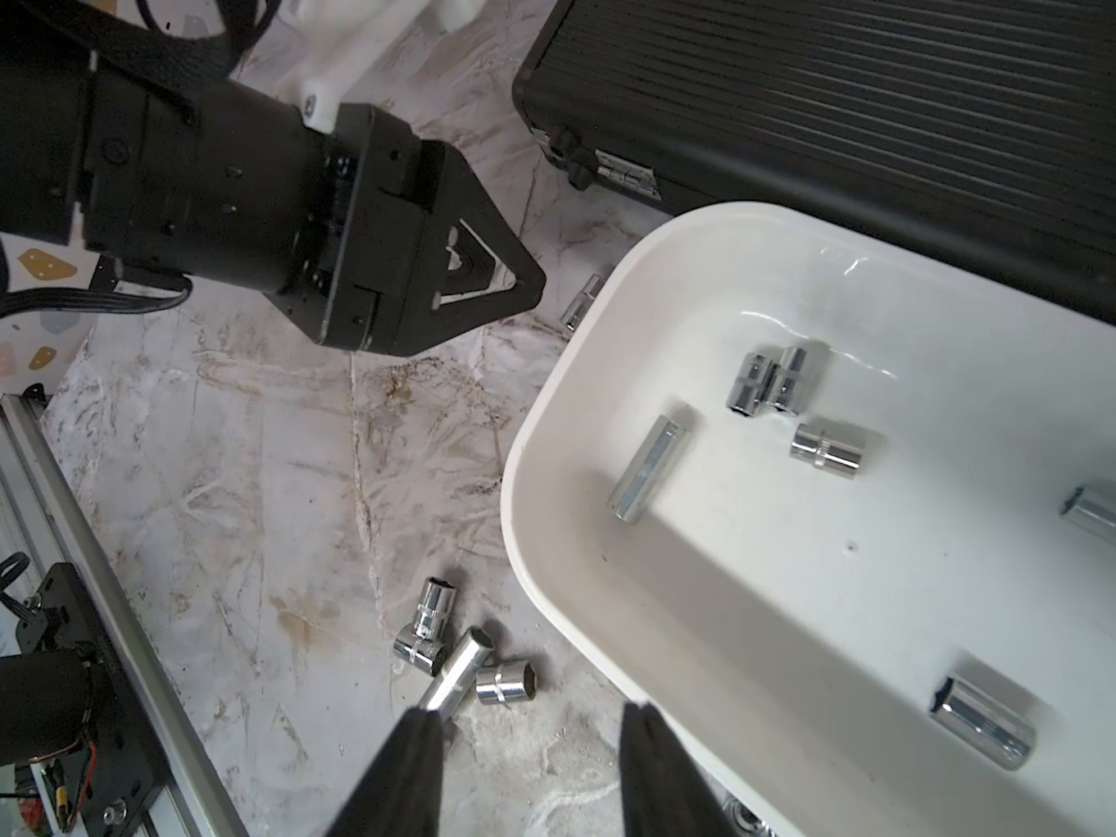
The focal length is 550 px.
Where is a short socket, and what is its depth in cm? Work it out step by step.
Location: (508, 684)
Endpoints: (475, 686), (535, 679)
Size in the image = sqrt((535 - 475)^2 + (686 - 679)^2) = 60 px
Actual size: about 2.9 cm
Depth = focal length * actual size / size in the image = 550 * 2.9 / 60 = 26.6 cm
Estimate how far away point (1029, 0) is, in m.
0.182
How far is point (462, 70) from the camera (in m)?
0.369
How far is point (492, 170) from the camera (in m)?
0.342
